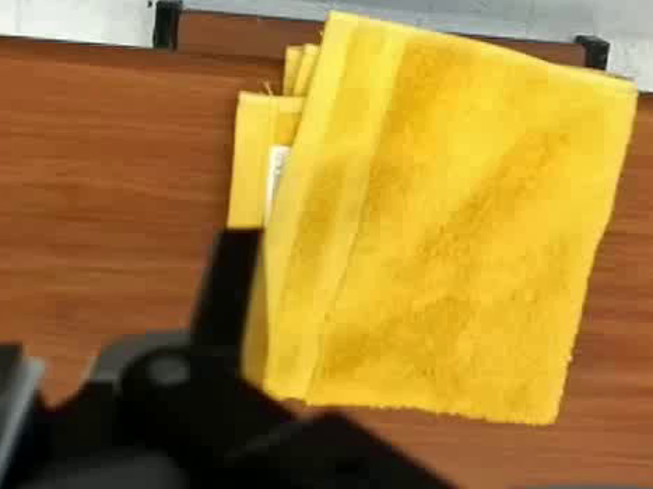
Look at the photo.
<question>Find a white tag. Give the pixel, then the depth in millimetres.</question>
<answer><273, 178>, 457 mm</answer>
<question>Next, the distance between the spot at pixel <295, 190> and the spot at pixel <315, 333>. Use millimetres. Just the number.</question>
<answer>66</answer>
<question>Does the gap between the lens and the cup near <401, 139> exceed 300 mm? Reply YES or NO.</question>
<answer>no cup in this image</answer>
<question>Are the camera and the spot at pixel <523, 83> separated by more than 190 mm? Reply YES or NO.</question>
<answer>YES</answer>
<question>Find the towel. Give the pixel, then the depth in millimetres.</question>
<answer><453, 242>, 471 mm</answer>
